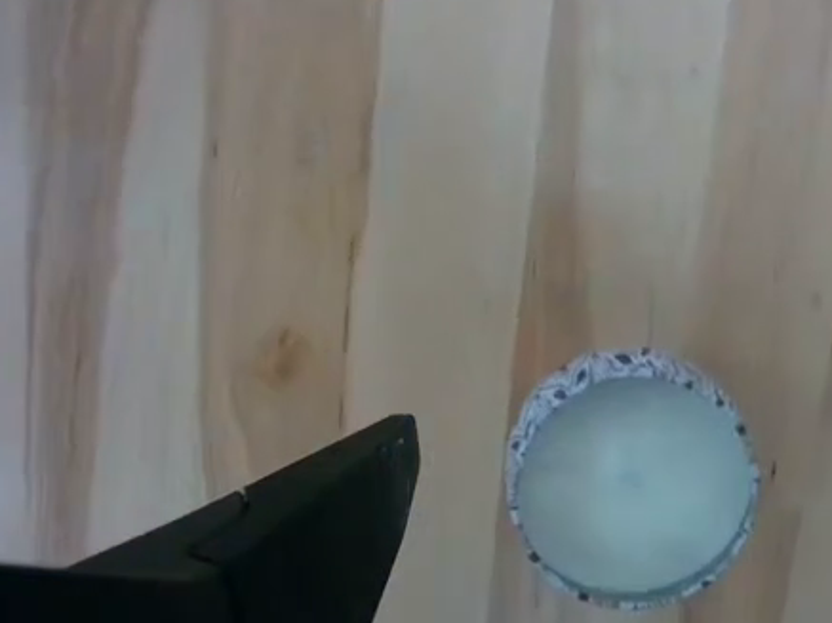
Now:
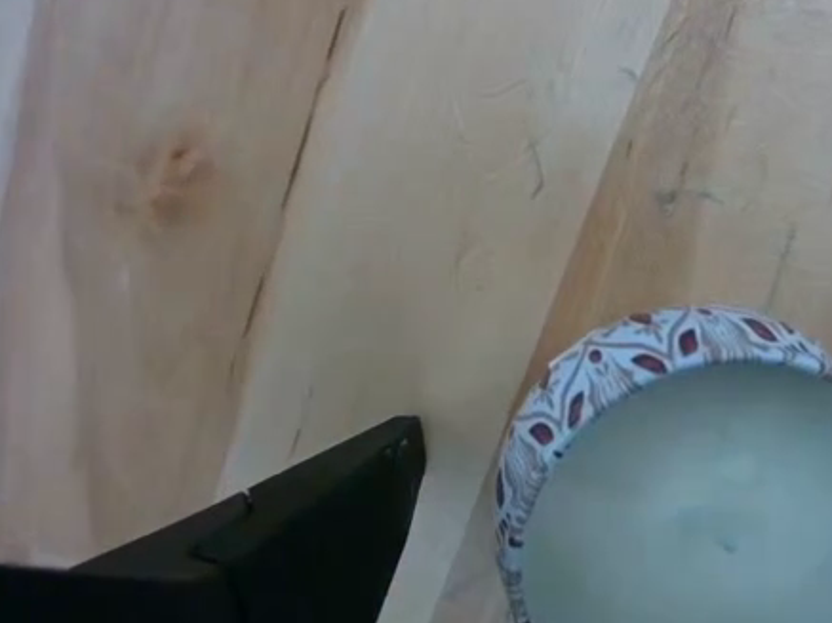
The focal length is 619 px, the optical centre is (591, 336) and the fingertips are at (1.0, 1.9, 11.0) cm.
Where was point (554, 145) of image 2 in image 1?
[491, 281]
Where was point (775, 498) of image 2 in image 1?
[656, 453]
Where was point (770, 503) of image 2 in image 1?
[653, 457]
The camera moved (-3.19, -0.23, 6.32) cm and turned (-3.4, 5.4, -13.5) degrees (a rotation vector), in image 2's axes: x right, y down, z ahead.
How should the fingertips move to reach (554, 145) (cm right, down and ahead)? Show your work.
Same point in image 1: (491, 281)
Lens distortion: small
With the camera's turn undone = (491, 281) rotated by (3.4, -5.4, 13.5) degrees = (450, 213)
Parallax in x = 450 - 554 = -104 px
Pixels from centre = 450 - 591 = -141 px
Depth = (focal length * move right - pixels from centre * move ahead) / parallax = (619 * (-3.19) - (-141) * 6.32) / (-104) = (-1974.61 - (-891.12)) / (-104) = -1083.49 / (-104) = 10.4 cm
Right of the camera = (x - centre x) * depth / focal length = (554 - 591) * 10.4 / 619 = -0.6 cm
Down from the camera = (y - centre y) * depth / focal length = (145 - 336) * 10.4 / 619 = -3.2 cm
Offset = (right, down, depth) - fingertips = (-0.6, -3.2, 10.4) - (1.0, 1.9, 11.0) = (-1.6, -5.1, -0.6) cm
Would closing now pinch that exact spot? no
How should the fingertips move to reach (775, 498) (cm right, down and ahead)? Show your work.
Same point in image 1: (656, 453)
Lens distortion: small
With the camera's turn undone = (656, 453) rotated by (3.4, -5.4, 13.5) degrees = (573, 420)
Parallax in x = 573 - 775 = -202 px
Pixels from centre = 573 - 591 = -18 px
Depth = (focal length * move right - pixels from centre * move ahead) / parallax = (619 * (-3.19) - (-18) * 6.32) / (-202) = (-1974.61 - (-113.76)) / (-202) = -1860.85 / (-202) = 9.2 cm
Right of the camera = (x - centre x) * depth / focal length = (775 - 591) * 9.2 / 619 = 2.7 cm
Down from the camera = (y - centre y) * depth / focal length = (498 - 336) * 9.2 / 619 = 2.4 cm
Offset = (right, down, depth) - fingertips = (2.7, 2.4, 9.2) - (1.0, 1.9, 11.0) = (1.7, 0.5, -1.8) cm
Would closing now pinch that exact spot? yes
